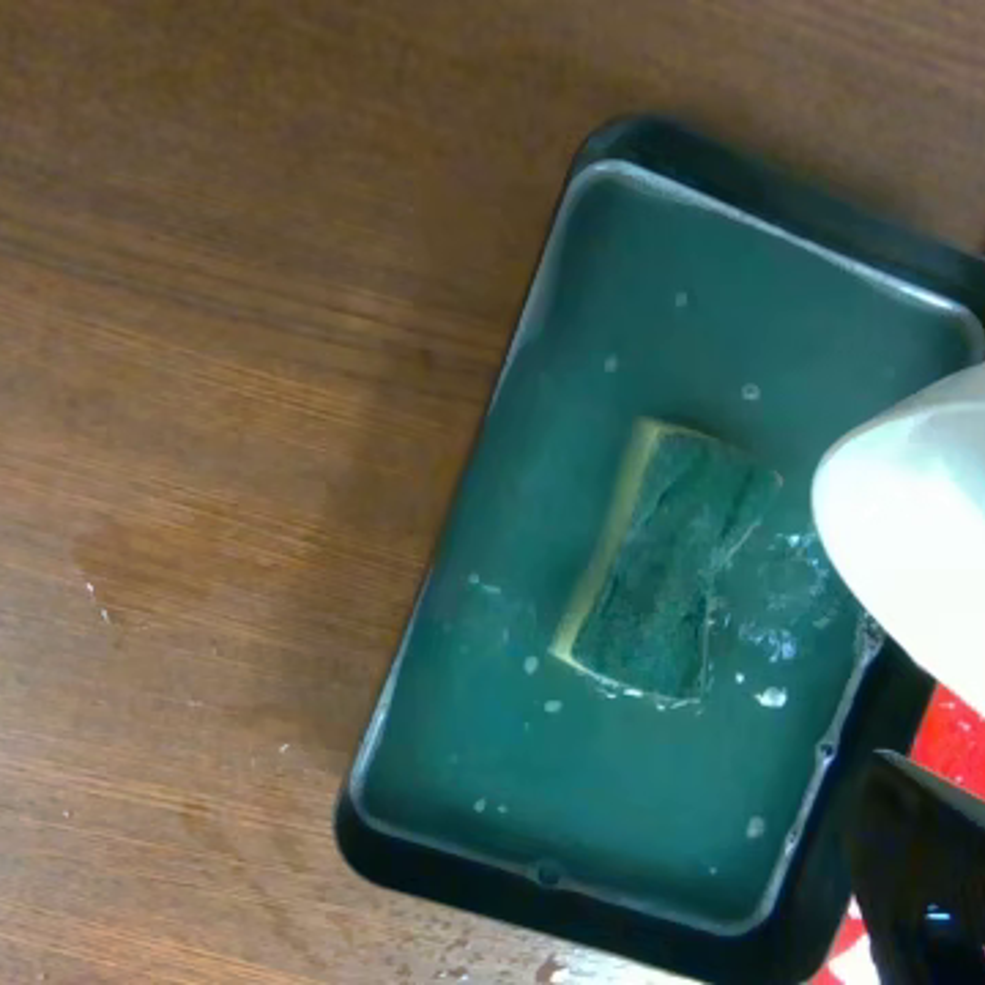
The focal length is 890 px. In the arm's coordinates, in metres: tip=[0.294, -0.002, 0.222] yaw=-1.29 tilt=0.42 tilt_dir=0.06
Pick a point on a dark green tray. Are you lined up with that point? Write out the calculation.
Dark green tray: at (611, 816)
Where the gripper would land: (352, 552)
Gap right in the picture ≈ 0.100 m
Gap up in the picture ≈ -0.102 m
Picture right, in the arm's axes = (cos(yaw), sin(yaw)) = (cos(-1.29), sin(-1.29)) = (0.277, -0.961)
Picture up, in the arm's axes = (-sin(yaw), cos(yaw)) = (0.961, 0.277)
Move = gap right × picture right + gap up × picture up = 0.100 × (0.277, -0.961) + (-0.102) × (0.961, 0.277) = (-0.070, -0.124) m
New position = tip + move = (0.294, -0.002) + (-0.070, -0.124) = (0.224, -0.126) m
Length of the move = √((-0.070)² + (-0.124)²) = 0.142 m
Lined up (within 0.02 m)? 0.142 ≥ 0.02, so no
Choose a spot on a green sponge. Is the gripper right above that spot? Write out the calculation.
Green sponge: at (696, 491)
Where the gripper would land: (352, 552)
Gap right in the picture ≈ 0.127 m
Gap up in the picture ≈ 0.025 m
Picture right, in the arm's axes = (cos(yaw), sin(yaw)) = (cos(-1.29), sin(-1.29)) = (0.277, -0.961)
Picture up, in the arm's axes = (-sin(yaw), cos(yaw)) = (0.961, 0.277)
Move = gap right × picture right + gap up × picture up = 0.127 × (0.277, -0.961) + 0.025 × (0.961, 0.277) = (0.059, -0.115) m
New position = tip + move = (0.294, -0.002) + (0.059, -0.115) = (0.353, -0.117) m
Length of the move = √(0.059² + (-0.115)²) = 0.129 m
Lined up (within 0.02 m)? 0.129 ≥ 0.02, so no
